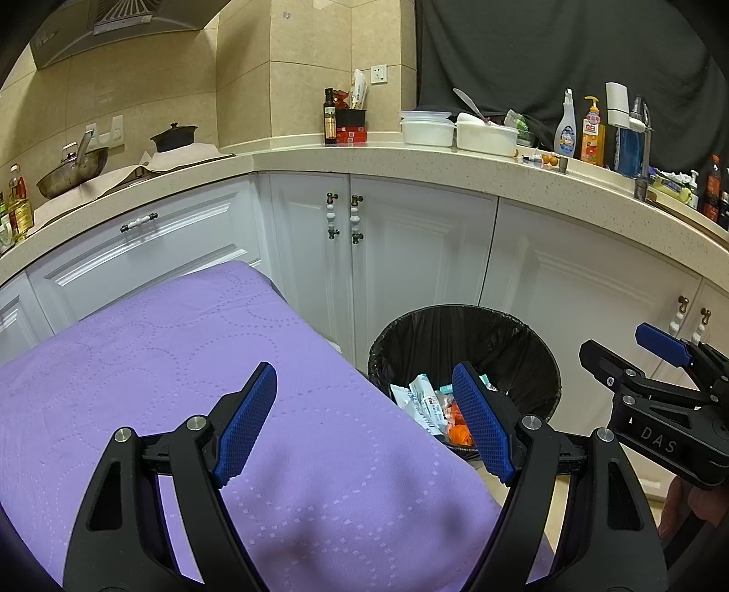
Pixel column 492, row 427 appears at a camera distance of 76 millimeters.
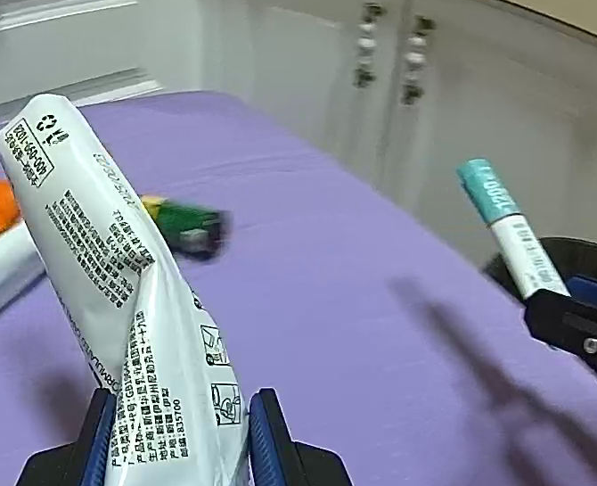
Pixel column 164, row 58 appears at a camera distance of 900 millimeters.
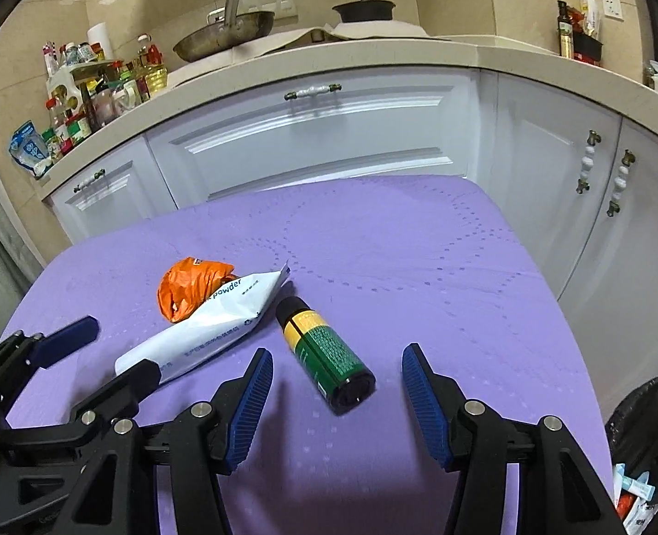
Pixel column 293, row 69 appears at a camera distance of 469 millimeters.
